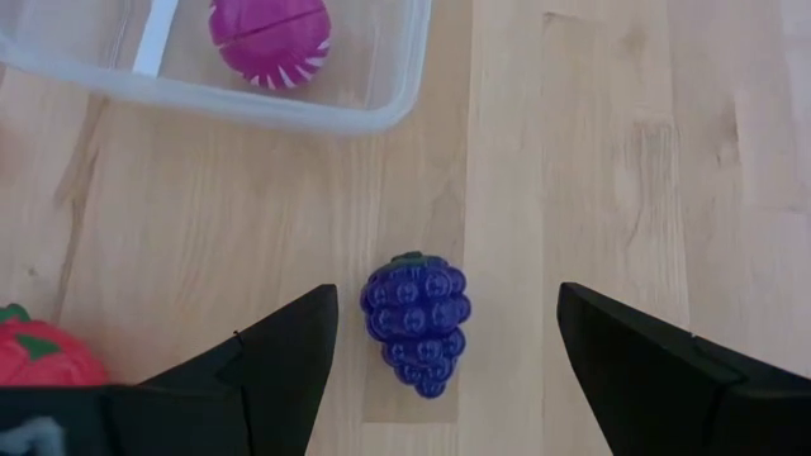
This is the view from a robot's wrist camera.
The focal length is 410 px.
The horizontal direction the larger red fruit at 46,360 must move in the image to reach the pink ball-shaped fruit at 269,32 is right.
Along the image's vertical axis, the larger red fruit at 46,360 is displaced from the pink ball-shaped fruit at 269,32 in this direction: down.
